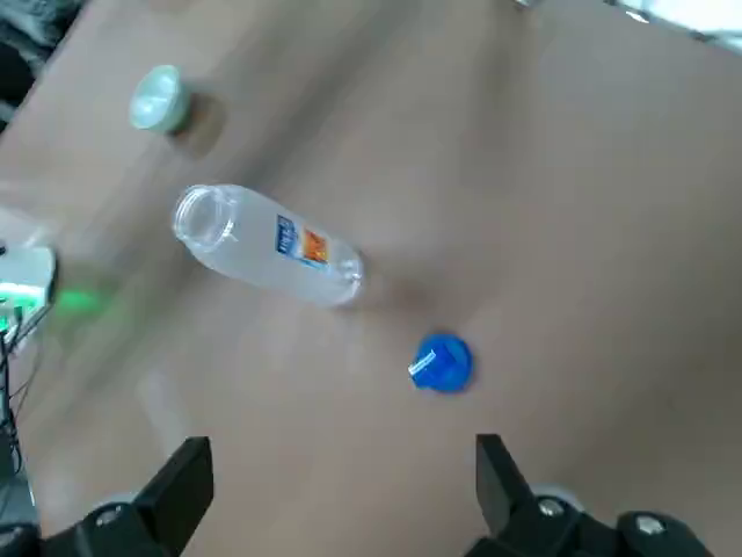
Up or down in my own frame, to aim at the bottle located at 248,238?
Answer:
Up, in the camera frame.
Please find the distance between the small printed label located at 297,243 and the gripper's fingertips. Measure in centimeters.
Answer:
About 34 cm.
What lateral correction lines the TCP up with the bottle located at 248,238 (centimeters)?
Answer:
Maybe 11 cm to the left.
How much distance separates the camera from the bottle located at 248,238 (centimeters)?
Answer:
Roughly 42 cm.
